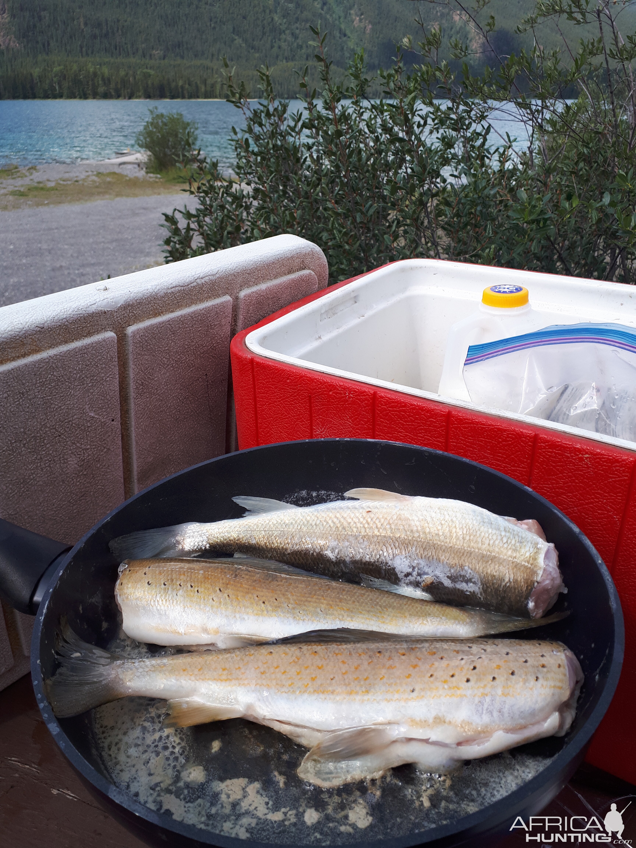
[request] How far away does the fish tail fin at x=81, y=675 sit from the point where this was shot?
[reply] 0.380 m
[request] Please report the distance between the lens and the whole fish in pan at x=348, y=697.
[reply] 0.354 m
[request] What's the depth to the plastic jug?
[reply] 0.691 m
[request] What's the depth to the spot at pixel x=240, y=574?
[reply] 0.433 m
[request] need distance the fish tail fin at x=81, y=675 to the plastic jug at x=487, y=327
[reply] 0.461 m
